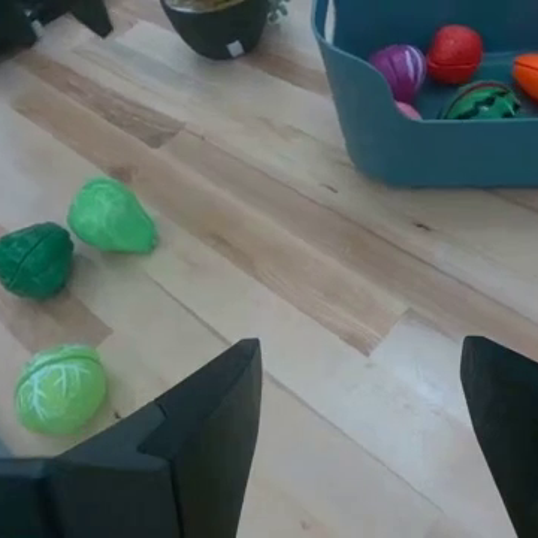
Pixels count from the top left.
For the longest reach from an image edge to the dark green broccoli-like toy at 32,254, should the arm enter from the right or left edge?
right
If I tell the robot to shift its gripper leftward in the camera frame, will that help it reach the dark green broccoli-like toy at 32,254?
yes
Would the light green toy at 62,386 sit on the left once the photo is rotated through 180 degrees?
no
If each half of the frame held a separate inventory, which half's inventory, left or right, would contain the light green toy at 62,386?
left
